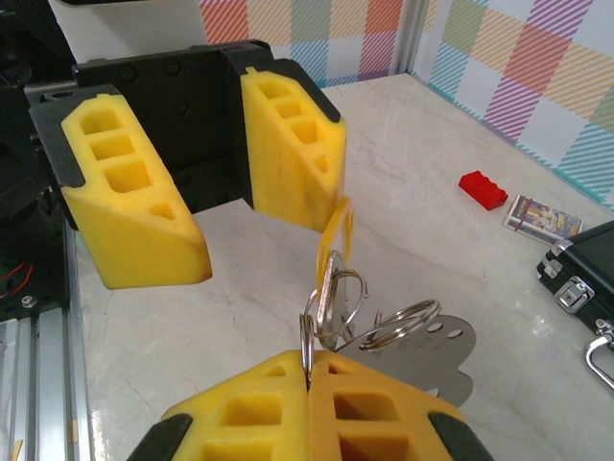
Q1. If this photo were flipped top-to-bottom, on which side of centre would the red block seen at (484, 187) be: left or right?
A1. right

Q2. Sweeping across the picture rightward, which of the red block seen at (484, 187) or the yellow-headed key seen at (336, 226) gets touched last?
A2. the red block

Q3. Suppose the yellow-headed key seen at (336, 226) was accidentally set down in the small printed card seen at (542, 217)'s spot. To return it, should it go left or right in this view?
A3. left

Q4. Which of the red block seen at (484, 187) or the yellow-headed key seen at (336, 226) would a ball rolled straight from the camera at constant speed take longer to hit, if aimed at each in turn?
A4. the red block

